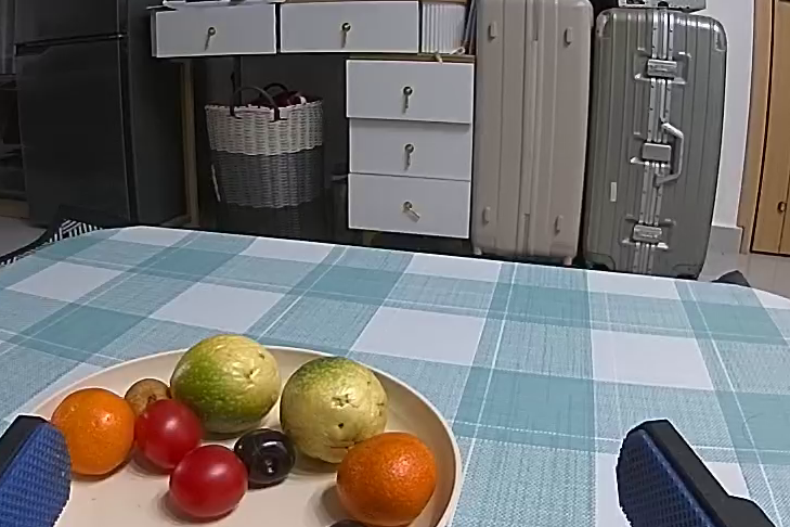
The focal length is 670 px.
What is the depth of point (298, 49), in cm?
175.4
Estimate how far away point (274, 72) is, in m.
2.182
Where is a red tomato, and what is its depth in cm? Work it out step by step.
Location: (207, 484)
Opposite edges: (182, 457), (233, 508)
Size in pixels = √((233 - 182)² + (508 - 457)²) = 72 px
Actual size ≈ 2.8 cm
Distance = focal length × actual size / size in pixels = 670 × 2.8 / 72 = 26.1 cm
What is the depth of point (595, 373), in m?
0.375
